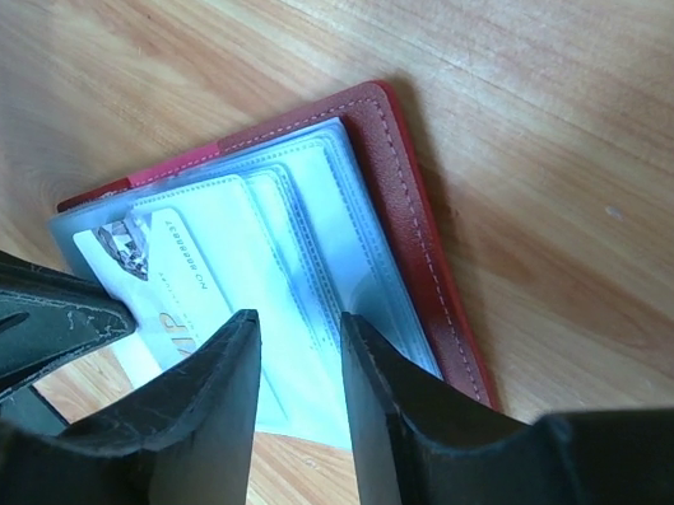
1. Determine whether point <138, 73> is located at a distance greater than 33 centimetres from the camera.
No
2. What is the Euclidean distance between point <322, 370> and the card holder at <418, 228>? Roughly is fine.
6 centimetres
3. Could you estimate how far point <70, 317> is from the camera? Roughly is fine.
19 centimetres
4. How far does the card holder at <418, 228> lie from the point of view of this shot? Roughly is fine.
13 centimetres
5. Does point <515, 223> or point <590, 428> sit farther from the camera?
Point <515, 223>
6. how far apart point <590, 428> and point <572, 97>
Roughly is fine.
9 centimetres
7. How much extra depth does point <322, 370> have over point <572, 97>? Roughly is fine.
5 centimetres
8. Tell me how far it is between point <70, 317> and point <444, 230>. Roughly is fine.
14 centimetres
